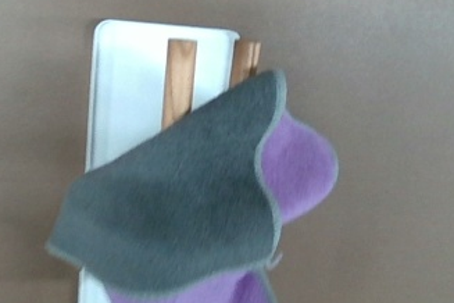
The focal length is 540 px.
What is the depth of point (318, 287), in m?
0.478
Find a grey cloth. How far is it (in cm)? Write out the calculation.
Position in the image: (181, 210)
Edge pixels: (152, 138), (229, 270)
Apparent size = sqrt((229 - 152)^2 + (270 - 138)^2) = 153 px
Actual size: about 8.0 cm
Depth = focal length * actual size / apparent size = 540 * 8.0 / 153 = 28.2 cm
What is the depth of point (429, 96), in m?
0.452
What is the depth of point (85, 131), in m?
0.394
